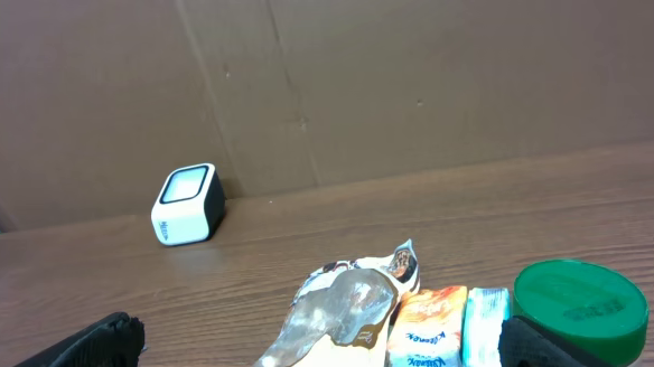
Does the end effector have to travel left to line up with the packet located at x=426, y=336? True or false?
false
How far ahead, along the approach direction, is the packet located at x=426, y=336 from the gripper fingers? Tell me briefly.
The gripper's remaining advance to be level with the packet located at x=426, y=336 is 4.6 inches.
